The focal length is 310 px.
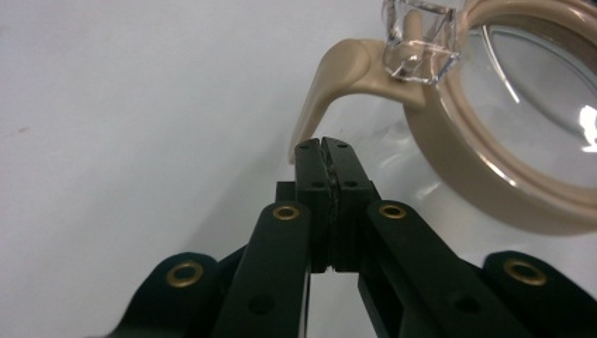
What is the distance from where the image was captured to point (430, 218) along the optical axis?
6.52 inches

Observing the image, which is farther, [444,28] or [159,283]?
[444,28]

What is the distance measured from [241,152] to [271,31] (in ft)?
0.291

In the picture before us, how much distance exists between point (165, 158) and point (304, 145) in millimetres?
84

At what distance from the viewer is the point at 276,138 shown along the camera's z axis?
0.171 meters

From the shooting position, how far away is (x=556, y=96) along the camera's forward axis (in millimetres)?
181

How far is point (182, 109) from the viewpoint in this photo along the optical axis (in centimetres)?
17.0

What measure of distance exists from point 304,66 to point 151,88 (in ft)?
0.300

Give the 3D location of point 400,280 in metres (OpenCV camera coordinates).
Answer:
(0.019, 0.021, 0.058)

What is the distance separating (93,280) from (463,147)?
15.7 cm

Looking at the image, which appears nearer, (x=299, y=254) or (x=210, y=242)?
(x=299, y=254)

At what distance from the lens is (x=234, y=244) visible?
14.7cm

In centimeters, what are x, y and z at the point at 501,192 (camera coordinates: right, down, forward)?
(6.4, 0.7, 9.5)

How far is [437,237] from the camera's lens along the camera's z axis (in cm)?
6.6

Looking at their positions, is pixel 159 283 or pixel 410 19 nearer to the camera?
pixel 159 283

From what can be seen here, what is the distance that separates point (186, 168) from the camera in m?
0.158

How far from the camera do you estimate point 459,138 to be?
9.2 cm
